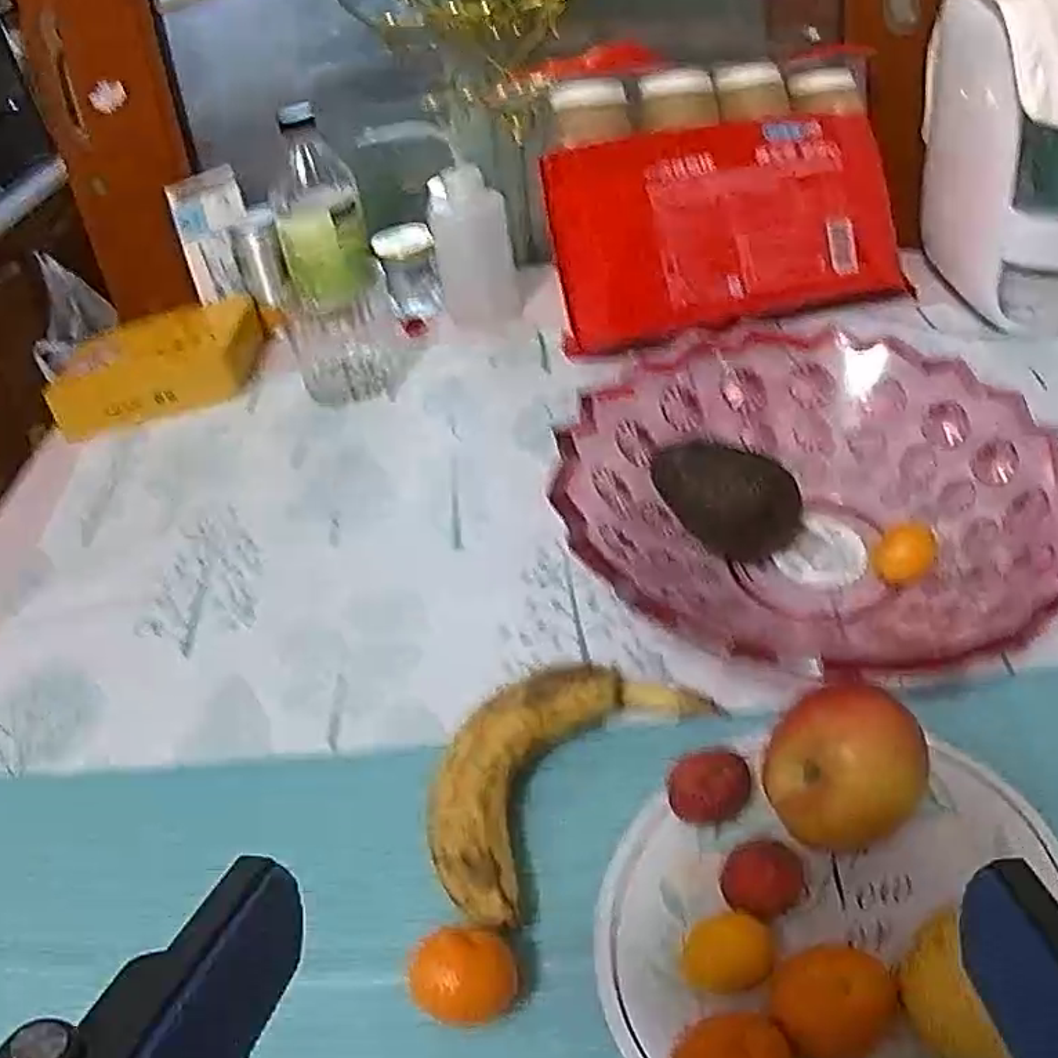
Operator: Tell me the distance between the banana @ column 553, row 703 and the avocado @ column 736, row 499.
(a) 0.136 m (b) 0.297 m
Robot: a
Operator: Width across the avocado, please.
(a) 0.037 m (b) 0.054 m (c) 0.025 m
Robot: b
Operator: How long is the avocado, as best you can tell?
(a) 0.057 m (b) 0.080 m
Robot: b
